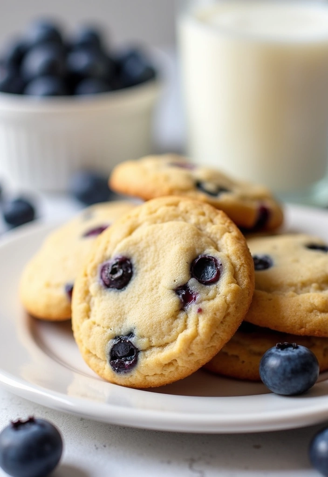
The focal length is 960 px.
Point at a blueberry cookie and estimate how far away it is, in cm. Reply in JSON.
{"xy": [162, 292], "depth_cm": 28.1}
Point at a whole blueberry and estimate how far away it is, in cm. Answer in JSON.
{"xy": [289, 369], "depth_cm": 26.3}
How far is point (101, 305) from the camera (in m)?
0.287
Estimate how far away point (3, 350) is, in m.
0.293
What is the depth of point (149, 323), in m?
0.277
